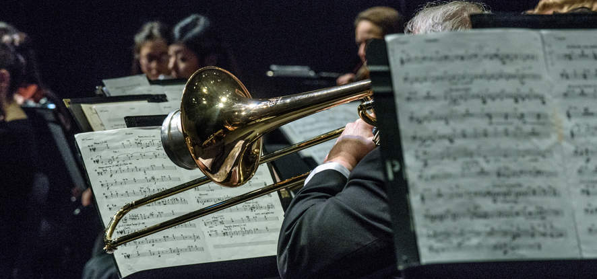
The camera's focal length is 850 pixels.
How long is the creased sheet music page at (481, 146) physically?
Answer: Approximately 1.1ft
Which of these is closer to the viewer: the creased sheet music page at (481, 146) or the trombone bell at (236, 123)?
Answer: The creased sheet music page
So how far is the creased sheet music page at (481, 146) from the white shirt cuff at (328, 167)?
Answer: Approximately 1.5ft
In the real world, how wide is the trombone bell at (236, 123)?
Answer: Approximately 0.7ft
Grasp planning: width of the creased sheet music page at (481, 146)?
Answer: Approximately 0.7ft
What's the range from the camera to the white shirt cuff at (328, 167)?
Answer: Approximately 5.2ft
